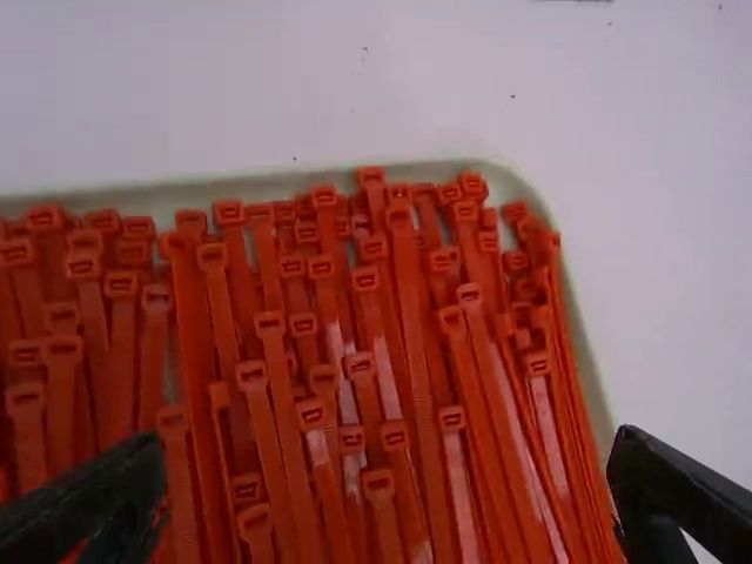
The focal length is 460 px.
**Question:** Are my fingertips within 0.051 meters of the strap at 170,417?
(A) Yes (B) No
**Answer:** (B) No

